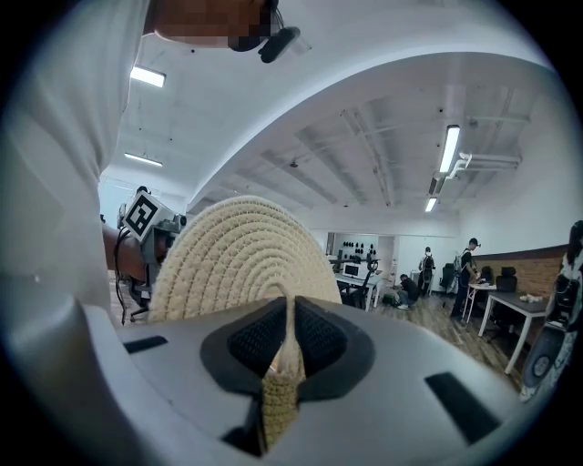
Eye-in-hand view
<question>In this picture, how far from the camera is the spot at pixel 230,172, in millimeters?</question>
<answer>1867</answer>
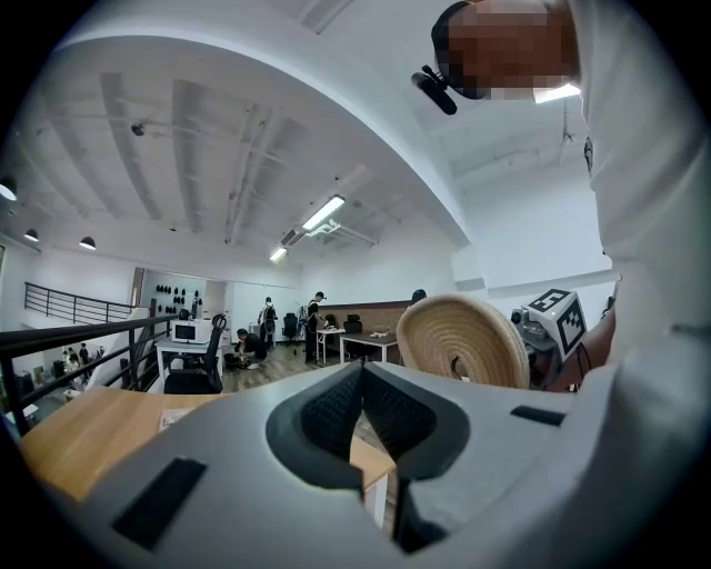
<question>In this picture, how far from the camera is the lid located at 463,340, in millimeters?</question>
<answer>154</answer>
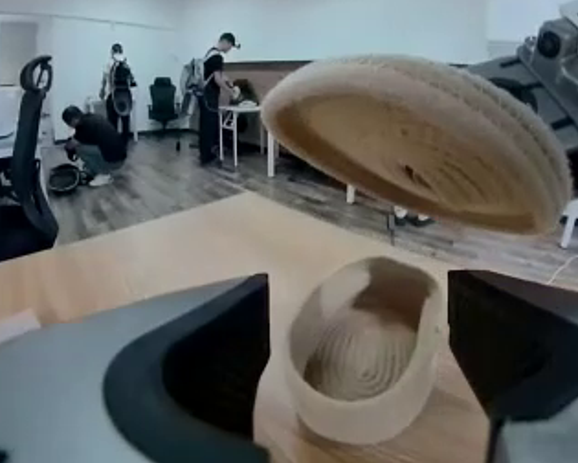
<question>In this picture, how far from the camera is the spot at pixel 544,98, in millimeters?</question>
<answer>106</answer>
